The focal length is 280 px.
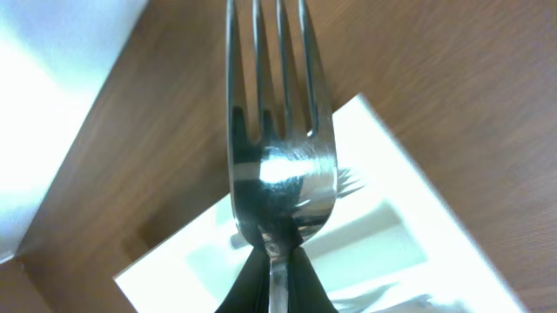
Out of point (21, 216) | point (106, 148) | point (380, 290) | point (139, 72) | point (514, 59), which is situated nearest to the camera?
point (514, 59)

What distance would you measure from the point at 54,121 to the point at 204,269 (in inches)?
11.13

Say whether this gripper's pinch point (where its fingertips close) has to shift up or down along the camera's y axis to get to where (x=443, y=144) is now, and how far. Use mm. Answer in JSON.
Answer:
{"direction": "up", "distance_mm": 43}

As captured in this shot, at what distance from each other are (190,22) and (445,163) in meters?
0.258

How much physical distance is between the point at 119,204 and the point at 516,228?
18.98 inches

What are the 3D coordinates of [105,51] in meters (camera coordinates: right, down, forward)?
(-0.193, -0.118, 0.318)

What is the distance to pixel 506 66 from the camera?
0.568ft

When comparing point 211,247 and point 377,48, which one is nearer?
point 377,48

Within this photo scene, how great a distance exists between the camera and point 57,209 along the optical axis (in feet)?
1.846

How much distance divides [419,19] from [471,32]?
32 mm

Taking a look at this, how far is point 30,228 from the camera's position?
0.670 m

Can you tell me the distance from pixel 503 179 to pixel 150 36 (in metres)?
0.346

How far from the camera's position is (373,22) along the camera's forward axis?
20.0 cm

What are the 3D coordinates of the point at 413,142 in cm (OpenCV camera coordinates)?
(10.4, -1.0, 21.2)

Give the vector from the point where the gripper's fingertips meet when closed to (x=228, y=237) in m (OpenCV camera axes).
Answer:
(-0.057, 0.064, 0.244)

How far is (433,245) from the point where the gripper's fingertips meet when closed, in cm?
13.1

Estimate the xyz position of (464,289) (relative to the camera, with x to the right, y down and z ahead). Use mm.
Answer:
(119, 85, 177)

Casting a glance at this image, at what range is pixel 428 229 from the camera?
17.5cm

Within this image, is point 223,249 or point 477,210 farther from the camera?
point 223,249

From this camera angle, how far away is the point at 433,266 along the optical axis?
0.232m

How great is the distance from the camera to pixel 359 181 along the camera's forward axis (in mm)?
237

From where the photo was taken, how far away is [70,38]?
27.4 cm

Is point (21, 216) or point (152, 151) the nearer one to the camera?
point (152, 151)

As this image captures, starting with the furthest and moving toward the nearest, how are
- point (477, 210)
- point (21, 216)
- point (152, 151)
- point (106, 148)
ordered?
point (21, 216) > point (106, 148) > point (152, 151) > point (477, 210)

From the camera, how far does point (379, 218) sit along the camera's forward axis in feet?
0.783

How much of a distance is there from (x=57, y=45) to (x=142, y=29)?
0.081 m

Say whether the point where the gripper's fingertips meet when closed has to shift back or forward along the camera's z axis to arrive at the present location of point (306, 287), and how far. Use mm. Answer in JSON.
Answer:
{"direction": "back", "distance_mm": 30}
